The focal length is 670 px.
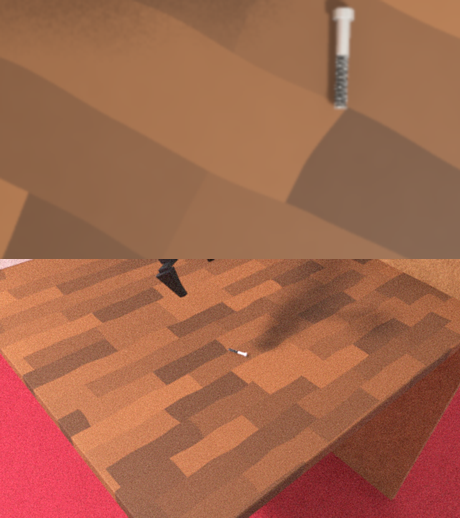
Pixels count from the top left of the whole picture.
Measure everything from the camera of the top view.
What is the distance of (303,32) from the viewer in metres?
0.261

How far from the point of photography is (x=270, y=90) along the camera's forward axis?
0.857 ft

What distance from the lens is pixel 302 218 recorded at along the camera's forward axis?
25.6 cm

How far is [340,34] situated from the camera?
0.253m
